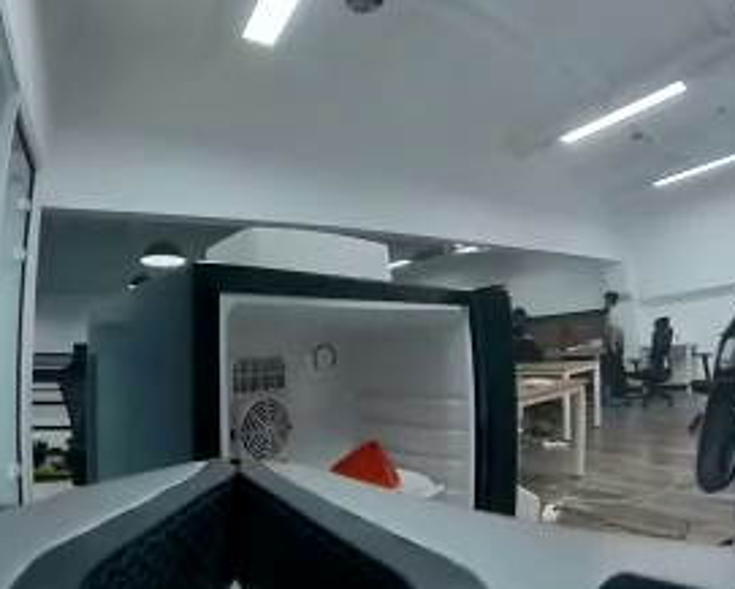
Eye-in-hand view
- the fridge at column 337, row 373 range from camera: 0.66 m
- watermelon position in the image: not in frame
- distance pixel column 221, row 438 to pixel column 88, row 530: 0.22 m
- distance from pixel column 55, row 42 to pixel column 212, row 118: 1.31 m
